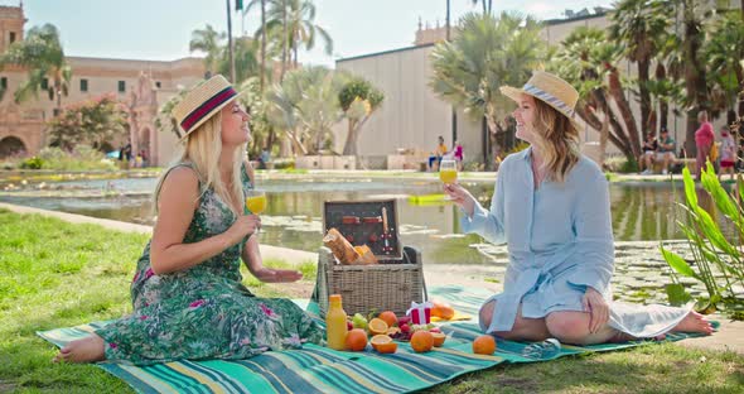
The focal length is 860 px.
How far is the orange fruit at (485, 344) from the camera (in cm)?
391.4
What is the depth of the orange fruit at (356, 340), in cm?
403.1
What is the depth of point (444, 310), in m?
4.930
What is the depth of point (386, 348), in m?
3.951
